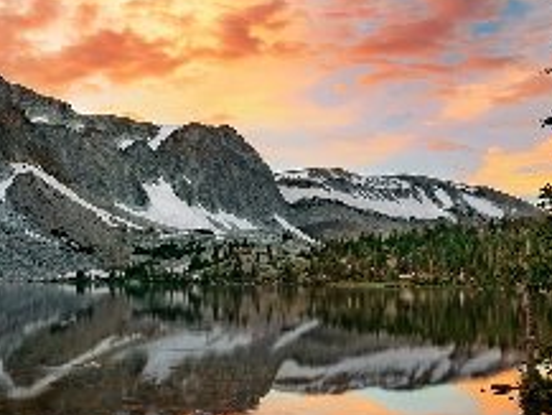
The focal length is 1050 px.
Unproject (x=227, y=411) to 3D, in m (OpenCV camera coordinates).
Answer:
(-1.94, 8.08, 41.86)

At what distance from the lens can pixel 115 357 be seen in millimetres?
64621

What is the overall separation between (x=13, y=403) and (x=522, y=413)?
65.1 ft

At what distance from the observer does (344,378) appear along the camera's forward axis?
191ft

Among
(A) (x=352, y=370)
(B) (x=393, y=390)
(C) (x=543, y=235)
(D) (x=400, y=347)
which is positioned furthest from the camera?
(D) (x=400, y=347)

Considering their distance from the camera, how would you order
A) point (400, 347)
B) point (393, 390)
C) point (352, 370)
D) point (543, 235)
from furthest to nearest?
point (400, 347) → point (352, 370) → point (393, 390) → point (543, 235)

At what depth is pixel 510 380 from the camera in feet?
190

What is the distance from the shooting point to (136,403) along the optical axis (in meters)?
42.9

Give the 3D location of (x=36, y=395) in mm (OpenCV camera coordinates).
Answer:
(-10160, 8070, 43834)

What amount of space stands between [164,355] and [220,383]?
15.3 meters

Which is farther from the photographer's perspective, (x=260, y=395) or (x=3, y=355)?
(x=3, y=355)

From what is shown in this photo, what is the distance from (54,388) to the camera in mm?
47054

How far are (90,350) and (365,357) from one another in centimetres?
1836

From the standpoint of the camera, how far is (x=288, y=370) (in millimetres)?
60528

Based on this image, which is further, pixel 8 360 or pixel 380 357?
pixel 380 357

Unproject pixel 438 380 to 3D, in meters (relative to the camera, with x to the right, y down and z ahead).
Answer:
(8.40, 9.15, 57.68)

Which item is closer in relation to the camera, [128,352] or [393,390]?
[393,390]

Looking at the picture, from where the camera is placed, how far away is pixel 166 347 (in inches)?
2890

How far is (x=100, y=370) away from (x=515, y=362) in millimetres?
27226

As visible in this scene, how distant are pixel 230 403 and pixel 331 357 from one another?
2700 cm

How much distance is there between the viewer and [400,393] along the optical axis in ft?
169

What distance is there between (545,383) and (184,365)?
2253cm

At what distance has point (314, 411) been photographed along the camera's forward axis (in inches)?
1708
